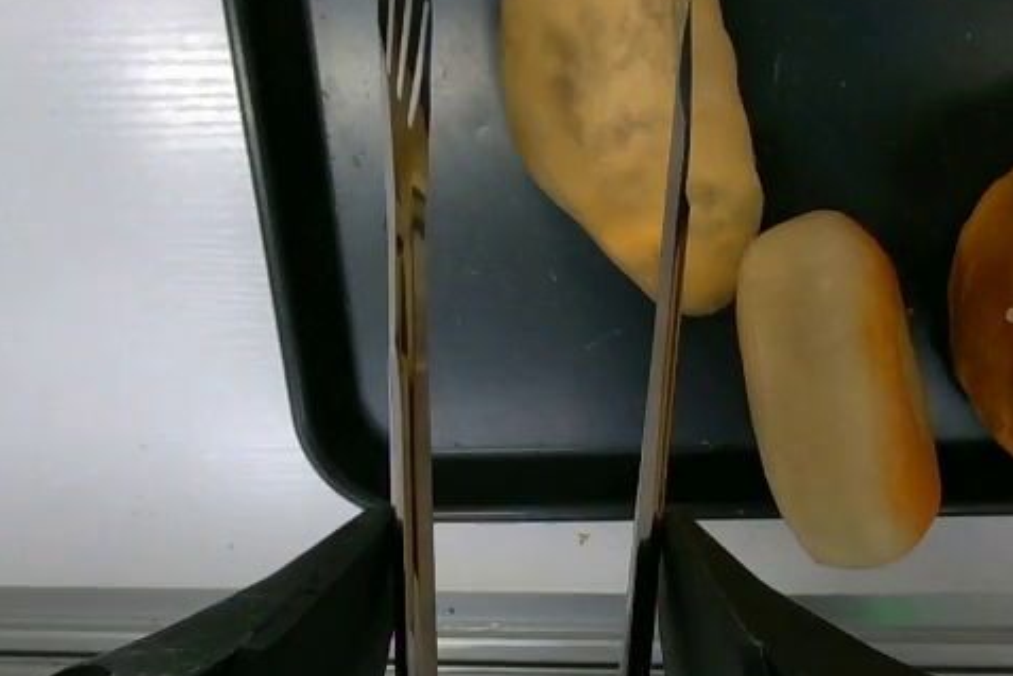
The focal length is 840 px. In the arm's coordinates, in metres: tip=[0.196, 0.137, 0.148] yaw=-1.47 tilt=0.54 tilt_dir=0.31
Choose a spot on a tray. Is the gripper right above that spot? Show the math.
Tray: at (914, 49)
Spot straight below the gripper: (594, 341)
Offset right in the picture ≈ 0.091 m
Offset up in the picture ≈ 0.089 m
Picture right, in the arm's axes = (cos(yaw), sin(yaw)) = (cos(-1.47), sin(-1.47)) = (0.101, -0.995)
Picture up, in the arm's axes = (-sin(yaw), cos(yaw)) = (0.995, 0.101)
Move = offset right × picture right + offset up × picture up = 0.091 × (0.101, -0.995) + 0.089 × (0.995, 0.101) = (0.098, -0.082) m
Target = tip + move = (0.196, 0.137) + (0.098, -0.082) = (0.294, 0.055) m
Length of the move = √(0.098² + (-0.082)²) = 0.128 m
Lined up (within 0.02 m)? 0.128 ≥ 0.02, so no
